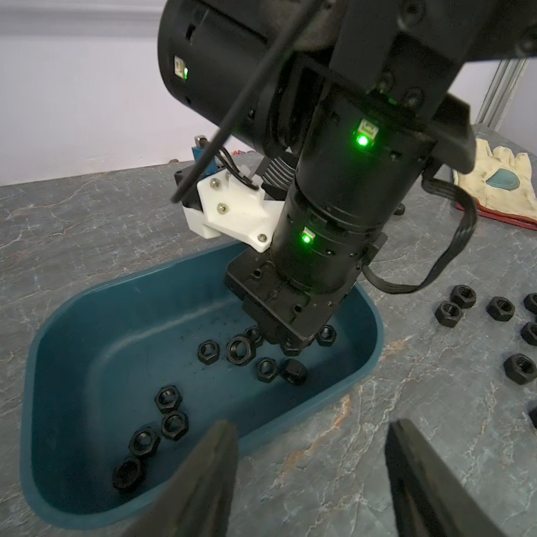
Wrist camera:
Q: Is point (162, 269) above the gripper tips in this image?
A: yes
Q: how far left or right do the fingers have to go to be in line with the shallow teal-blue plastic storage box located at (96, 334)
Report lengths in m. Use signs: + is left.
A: 0.19
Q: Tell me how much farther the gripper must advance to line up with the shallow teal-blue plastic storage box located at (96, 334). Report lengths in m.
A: 0.15
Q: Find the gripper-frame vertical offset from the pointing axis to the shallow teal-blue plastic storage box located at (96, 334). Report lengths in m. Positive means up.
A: -0.08
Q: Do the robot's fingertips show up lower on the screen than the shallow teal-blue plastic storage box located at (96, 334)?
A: yes
